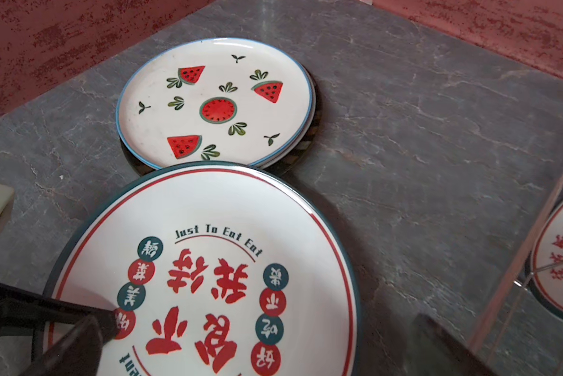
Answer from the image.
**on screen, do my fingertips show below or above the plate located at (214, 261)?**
Below.

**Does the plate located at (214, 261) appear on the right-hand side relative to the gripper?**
no

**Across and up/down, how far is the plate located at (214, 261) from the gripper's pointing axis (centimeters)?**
2.3 cm to the left, 8.6 cm down.

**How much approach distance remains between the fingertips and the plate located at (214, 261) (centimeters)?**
11.8 cm.

